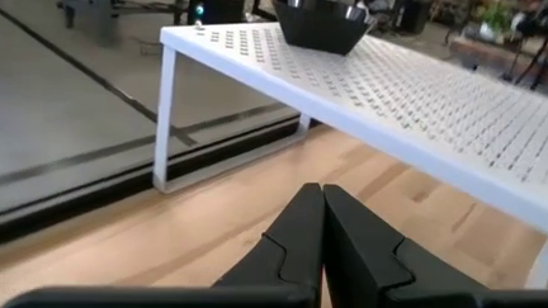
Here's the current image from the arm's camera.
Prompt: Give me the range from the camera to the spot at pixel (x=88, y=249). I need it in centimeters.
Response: roughly 31.0 cm

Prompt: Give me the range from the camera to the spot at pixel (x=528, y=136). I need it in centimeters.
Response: roughly 25.0 cm

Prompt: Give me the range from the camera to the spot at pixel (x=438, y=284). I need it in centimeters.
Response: roughly 5.9 cm

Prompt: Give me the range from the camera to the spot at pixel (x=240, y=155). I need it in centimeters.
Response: roughly 46.9 cm

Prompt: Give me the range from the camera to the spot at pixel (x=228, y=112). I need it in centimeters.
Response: roughly 248.0 cm

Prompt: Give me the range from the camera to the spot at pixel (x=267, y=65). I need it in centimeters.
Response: roughly 27.7 cm

